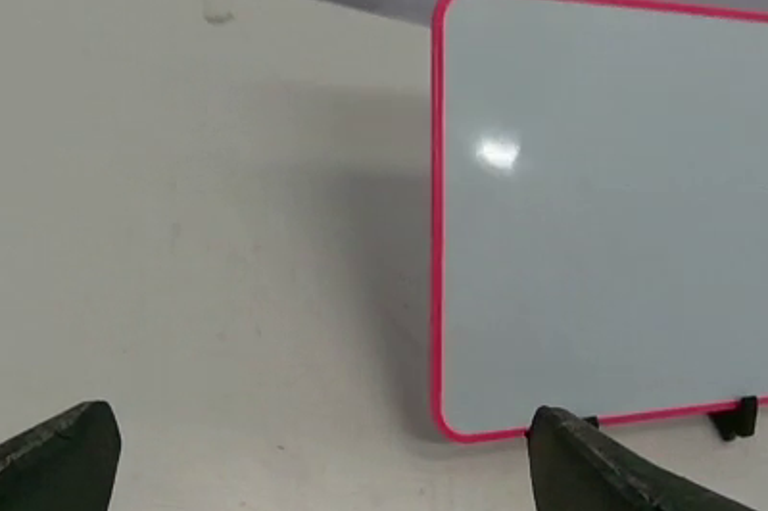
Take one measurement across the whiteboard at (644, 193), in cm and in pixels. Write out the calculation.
Physical span: about 27.6 cm
Endpoints: (643, 417), (646, 0)
Apparent span = sqrt((646 - 643)^2 + (417 - 0)^2) = 417 px
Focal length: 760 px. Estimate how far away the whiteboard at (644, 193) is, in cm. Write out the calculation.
Distance = focal length * physical span / apparent span = 760 * 27.6 / 417 = 50.3 cm
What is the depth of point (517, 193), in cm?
47.3
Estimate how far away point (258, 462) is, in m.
0.46
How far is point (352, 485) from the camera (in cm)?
47.4
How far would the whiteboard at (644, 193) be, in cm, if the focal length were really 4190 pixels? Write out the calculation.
Distance = focal length * physical span / apparent span = 4190 * 27.6 / 417 = 277.3 cm
